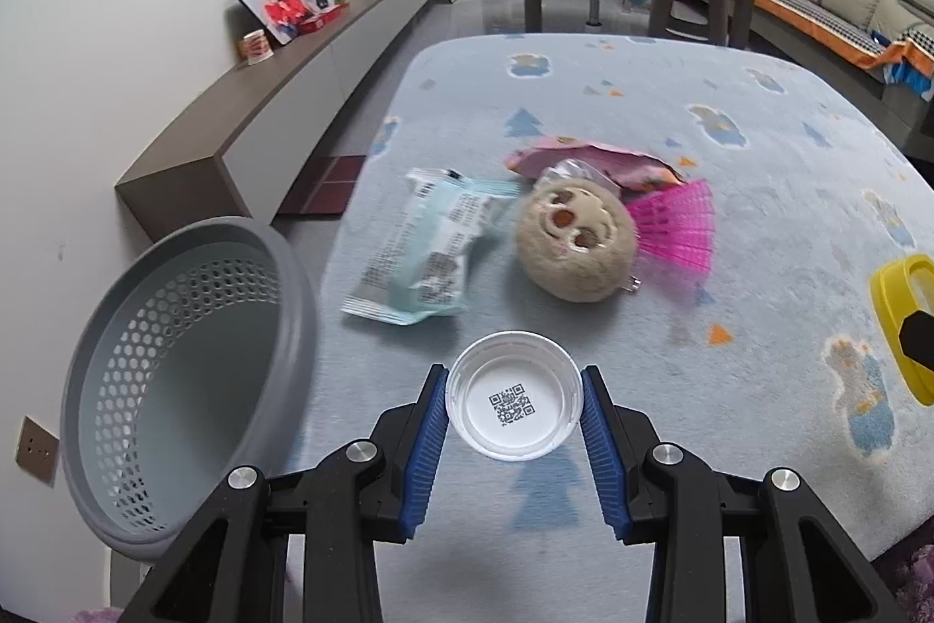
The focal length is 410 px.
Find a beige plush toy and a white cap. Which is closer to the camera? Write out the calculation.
Beige plush toy: pixel (574, 239), depth ≈ 20.5 cm
White cap: pixel (512, 393), depth ≈ 12.0 cm
Depths: 12.0 < 20.5
Closer: white cap
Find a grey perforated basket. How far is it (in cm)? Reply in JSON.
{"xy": [189, 375], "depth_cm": 30.3}
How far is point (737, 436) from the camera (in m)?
0.171
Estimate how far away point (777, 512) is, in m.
0.055
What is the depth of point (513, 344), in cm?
12.4
